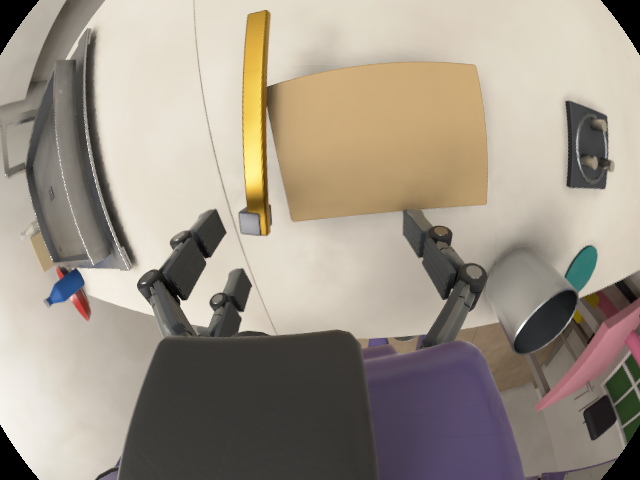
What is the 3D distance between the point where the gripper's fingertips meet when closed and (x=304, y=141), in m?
0.070

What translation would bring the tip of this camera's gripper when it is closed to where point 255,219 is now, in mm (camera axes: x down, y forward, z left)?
(-15, 12, 47)

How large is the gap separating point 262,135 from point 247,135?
0.012 meters

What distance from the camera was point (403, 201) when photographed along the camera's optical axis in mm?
153

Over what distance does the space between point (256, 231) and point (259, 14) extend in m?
0.171

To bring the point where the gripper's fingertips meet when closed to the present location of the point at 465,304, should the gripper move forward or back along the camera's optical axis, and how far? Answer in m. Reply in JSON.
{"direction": "back", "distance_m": 0.075}

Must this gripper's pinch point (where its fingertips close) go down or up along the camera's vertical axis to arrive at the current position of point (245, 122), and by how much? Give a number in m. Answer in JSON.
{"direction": "up", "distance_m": 0.081}

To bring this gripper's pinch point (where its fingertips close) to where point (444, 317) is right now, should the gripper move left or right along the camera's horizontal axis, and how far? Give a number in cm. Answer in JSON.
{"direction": "right", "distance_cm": 5.1}

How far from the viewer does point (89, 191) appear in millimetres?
277

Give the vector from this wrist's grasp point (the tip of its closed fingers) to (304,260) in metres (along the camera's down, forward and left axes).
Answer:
(0.026, 0.111, 0.016)

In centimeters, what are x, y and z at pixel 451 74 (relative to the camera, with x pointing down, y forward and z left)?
(-11.5, 10.5, -9.1)

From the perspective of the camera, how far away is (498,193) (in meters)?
0.184

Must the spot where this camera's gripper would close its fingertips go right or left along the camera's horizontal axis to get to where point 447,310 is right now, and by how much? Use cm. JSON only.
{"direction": "right", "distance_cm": 5.3}

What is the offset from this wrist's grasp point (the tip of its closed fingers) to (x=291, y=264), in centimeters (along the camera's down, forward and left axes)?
(3.1, 11.7, 3.2)

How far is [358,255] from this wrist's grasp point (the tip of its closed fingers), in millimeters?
107

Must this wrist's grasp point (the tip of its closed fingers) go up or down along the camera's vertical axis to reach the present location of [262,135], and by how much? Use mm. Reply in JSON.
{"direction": "up", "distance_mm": 71}

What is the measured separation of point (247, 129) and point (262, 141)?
0.015 metres

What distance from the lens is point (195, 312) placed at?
0.367 meters

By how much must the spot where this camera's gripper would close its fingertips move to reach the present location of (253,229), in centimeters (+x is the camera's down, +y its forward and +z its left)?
(-0.7, 1.7, 5.0)

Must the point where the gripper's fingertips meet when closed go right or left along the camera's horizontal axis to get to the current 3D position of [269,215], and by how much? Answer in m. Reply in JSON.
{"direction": "left", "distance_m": 0.037}
